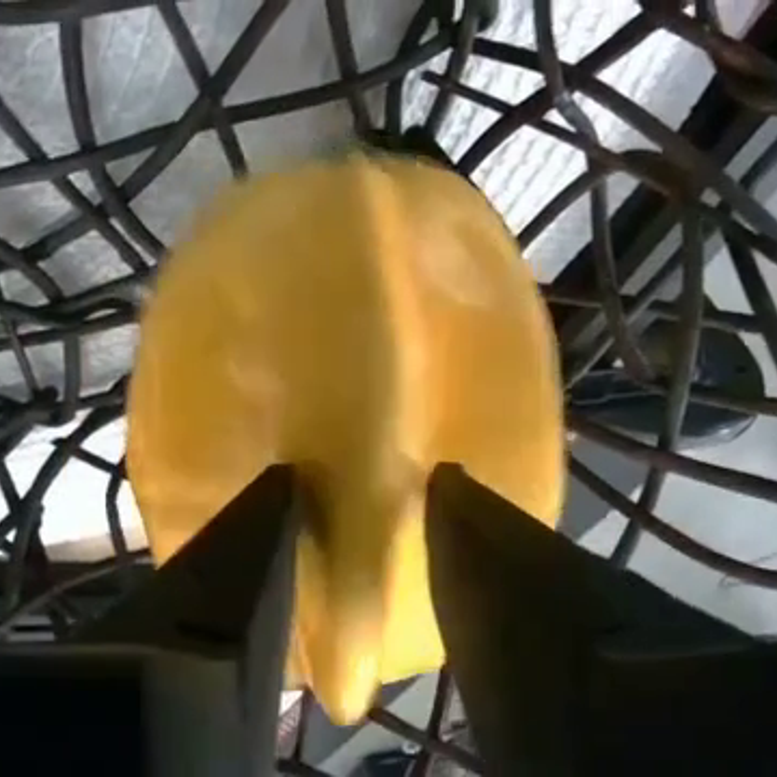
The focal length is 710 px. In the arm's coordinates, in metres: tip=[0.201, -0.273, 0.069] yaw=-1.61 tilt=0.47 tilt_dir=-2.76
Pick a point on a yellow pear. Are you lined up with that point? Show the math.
Yellow pear: pixel (348, 352)
Spot straight below the gripper: (379, 510)
Offset right in the image: about -0.003 m
Offset up in the image: about 0.025 m
Image right, in the arm's axes = (cos(yaw), sin(yaw)) = (cos(-1.61), sin(-1.61)) = (-0.039, -0.999)
Image up, in the arm's axes = (-sin(yaw), cos(yaw)) = (0.999, -0.039)
Move = offset right * image right + offset up * image up = -0.003 * (-0.039, -0.999) + 0.025 * (0.999, -0.039) = (0.025, 0.002) m
New position = tip + move = (0.201, -0.273) + (0.025, 0.002) = (0.226, -0.271) m
Length of the move = sqrt(0.025^2 + 0.002^2) = 0.025 m
Lined up (within 0.02 m)? 0.025 >= 0.02, so no
